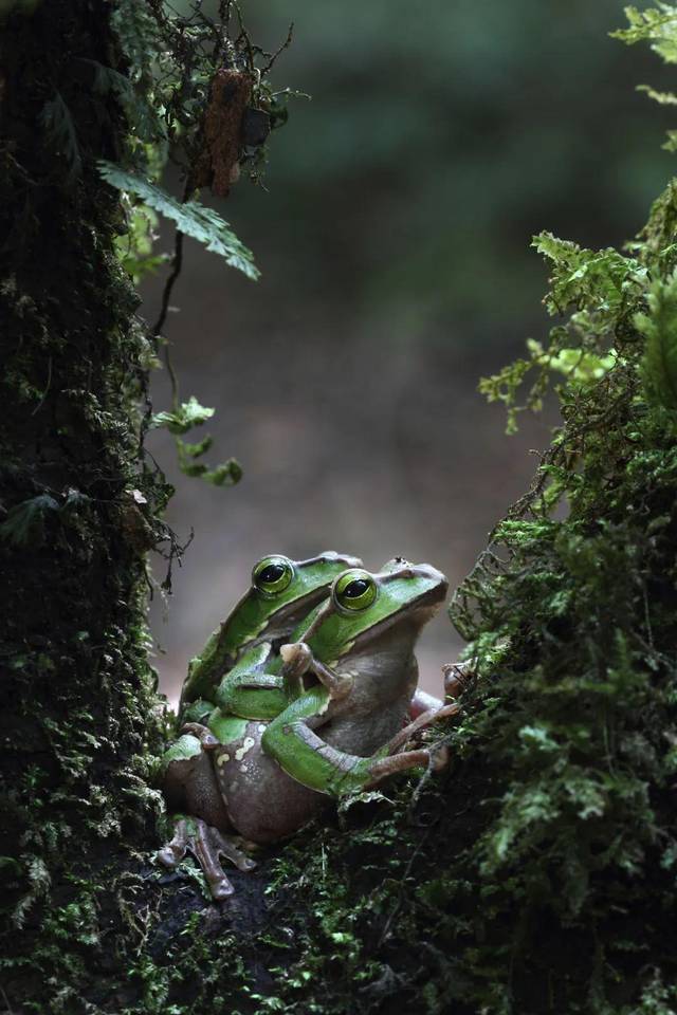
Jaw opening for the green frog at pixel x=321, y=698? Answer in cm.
3.0 centimeters.
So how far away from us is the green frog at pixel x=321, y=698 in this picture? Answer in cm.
29.3 centimeters.
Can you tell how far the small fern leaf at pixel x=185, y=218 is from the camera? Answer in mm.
275 millimeters.
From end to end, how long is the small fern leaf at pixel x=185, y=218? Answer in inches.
1.4 inches.
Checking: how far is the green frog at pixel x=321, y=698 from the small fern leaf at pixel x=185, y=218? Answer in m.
0.098 meters.
